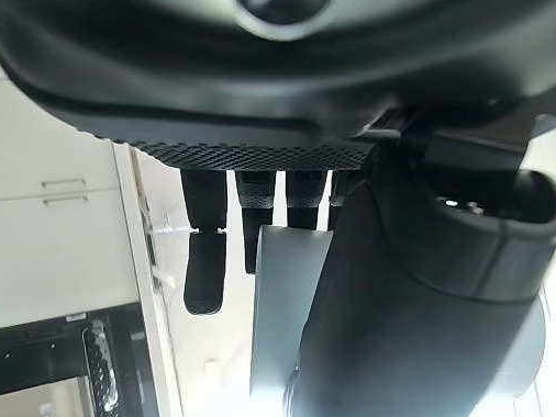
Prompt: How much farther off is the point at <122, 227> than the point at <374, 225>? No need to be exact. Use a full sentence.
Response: Compared with the point at <374, 225>, the point at <122, 227> is farther from the lens by 1100 mm.

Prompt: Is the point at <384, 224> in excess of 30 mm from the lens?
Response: yes

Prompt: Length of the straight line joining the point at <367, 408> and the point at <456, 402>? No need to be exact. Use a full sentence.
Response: In the real scene, the point at <367, 408> and the point at <456, 402> are separated by 19 mm, point to point.

